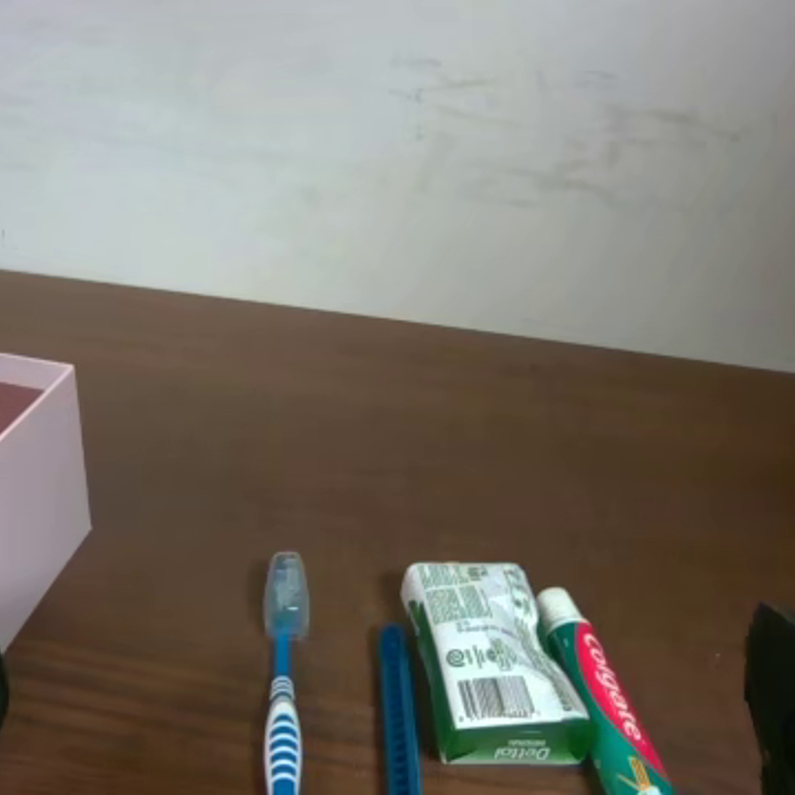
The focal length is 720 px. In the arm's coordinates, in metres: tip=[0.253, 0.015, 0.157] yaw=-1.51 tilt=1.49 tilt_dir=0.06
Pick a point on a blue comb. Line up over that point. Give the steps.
Blue comb: at (400, 707)
Going straight down, the gripper lands: below the picture
Error right in the picture ≈ 0.036 m
Error up in the picture ≈ 0.115 m
Picture right, in the arm's axes = (cos(yaw), sin(yaw)) = (cos(-1.51), sin(-1.51)) = (0.061, -0.998)
Picture up, in the arm's axes = (-sin(yaw), cos(yaw)) = (0.998, 0.061)
Move = error right × picture right + error up × picture up = 0.036 × (0.061, -0.998) + 0.115 × (0.998, 0.061) = (0.117, -0.029) m
New position = tip + move = (0.253, 0.015) + (0.117, -0.029) = (0.370, -0.014) m
Length of the move = √(0.117² + (-0.029)²) = 0.121 m
Lined up to begin with (within 0.02 m)? 0.121 ≥ 0.02, so no
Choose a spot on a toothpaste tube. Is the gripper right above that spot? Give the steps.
Toothpaste tube: at (621, 751)
Going straight down, the gripper lands: below the picture
Error right in the picture ≈ 0.113 m
Error up in the picture ≈ 0.095 m
Picture right, in the arm's axes = (cos(yaw), sin(yaw)) = (cos(-1.51), sin(-1.51)) = (0.061, -0.998)
Picture up, in the arm's axes = (-sin(yaw), cos(yaw)) = (0.998, 0.061)
Move = error right × picture right + error up × picture up = 0.113 × (0.061, -0.998) + 0.095 × (0.998, 0.061) = (0.102, -0.107) m
New position = tip + move = (0.253, 0.015) + (0.102, -0.107) = (0.355, -0.092) m
Length of the move = √(0.102² + (-0.107)²) = 0.148 m
Lined up (within 0.02 m)? 0.148 ≥ 0.02, so no
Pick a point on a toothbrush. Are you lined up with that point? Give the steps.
Toothbrush: at (288, 597)
Going straight down, the gripper lands: below the picture
Error right in the picture ≈ -0.011 m
Error up in the picture ≈ 0.157 m
Picture right, in the arm's axes = (cos(yaw), sin(yaw)) = (cos(-1.51), sin(-1.51)) = (0.061, -0.998)
Picture up, in the arm's axes = (-sin(yaw), cos(yaw)) = (0.998, 0.061)
Move = error right × picture right + error up × picture up = -0.011 × (0.061, -0.998) + 0.157 × (0.998, 0.061) = (0.156, 0.021) m
New position = tip + move = (0.253, 0.015) + (0.156, 0.021) = (0.409, 0.036) m
Length of the move = √(0.156² + 0.021²) = 0.157 m
Lined up (within 0.02 m)? 0.157 ≥ 0.02, so no
